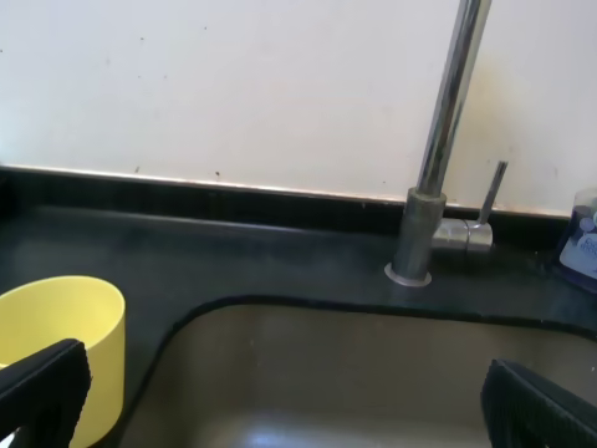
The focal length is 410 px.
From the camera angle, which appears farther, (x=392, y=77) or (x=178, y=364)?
(x=392, y=77)

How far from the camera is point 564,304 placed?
38.8 centimetres

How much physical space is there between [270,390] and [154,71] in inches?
13.24

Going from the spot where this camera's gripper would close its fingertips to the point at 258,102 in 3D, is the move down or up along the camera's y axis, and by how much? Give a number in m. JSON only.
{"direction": "up", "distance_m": 0.156}

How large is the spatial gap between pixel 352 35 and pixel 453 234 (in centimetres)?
21.4

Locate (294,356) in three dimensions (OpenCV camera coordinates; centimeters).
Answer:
(-0.4, 12.2, 37.2)

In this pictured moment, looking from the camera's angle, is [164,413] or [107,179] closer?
[164,413]

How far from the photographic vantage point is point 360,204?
0.45 meters

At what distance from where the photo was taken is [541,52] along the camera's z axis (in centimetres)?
40.7

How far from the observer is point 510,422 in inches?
3.42

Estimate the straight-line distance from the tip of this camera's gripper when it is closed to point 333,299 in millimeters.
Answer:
266

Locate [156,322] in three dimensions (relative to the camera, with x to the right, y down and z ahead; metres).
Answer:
(-0.112, 0.078, 0.314)

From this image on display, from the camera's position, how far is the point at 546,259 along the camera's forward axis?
459 mm

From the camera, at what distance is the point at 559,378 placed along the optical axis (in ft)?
1.22

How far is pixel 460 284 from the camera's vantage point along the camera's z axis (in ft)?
1.31

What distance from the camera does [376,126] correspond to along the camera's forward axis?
1.420 ft

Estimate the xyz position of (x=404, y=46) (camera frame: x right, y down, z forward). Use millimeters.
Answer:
(104, -174, 402)

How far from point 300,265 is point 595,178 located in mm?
347

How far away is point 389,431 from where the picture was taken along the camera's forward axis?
0.39 metres

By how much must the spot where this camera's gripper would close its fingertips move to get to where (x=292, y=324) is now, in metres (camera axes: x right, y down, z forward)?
(-0.003, 0.059, 0.264)

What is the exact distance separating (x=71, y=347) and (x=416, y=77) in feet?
1.33

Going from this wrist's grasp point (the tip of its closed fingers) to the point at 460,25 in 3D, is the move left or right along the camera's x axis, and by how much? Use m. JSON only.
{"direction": "right", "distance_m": 0.127}

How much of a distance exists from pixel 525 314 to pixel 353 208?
0.634ft

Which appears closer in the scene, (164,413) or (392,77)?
(164,413)

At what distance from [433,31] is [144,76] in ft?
0.95
